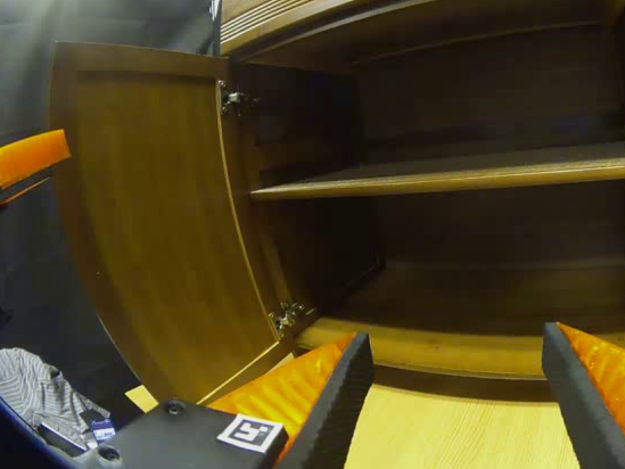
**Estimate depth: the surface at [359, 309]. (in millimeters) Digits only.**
657

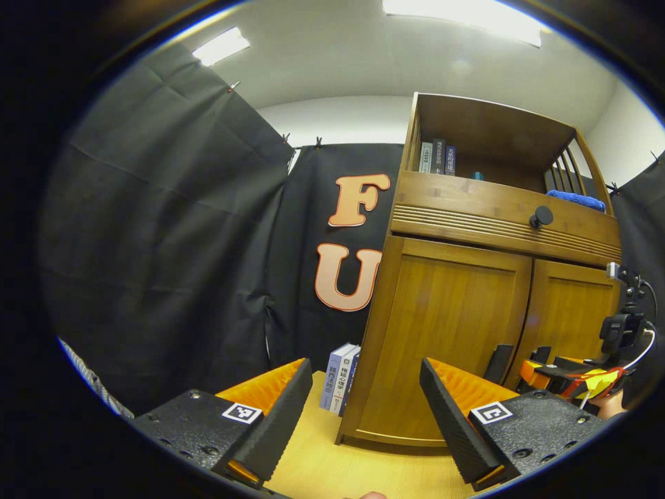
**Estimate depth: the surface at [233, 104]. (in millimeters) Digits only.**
669

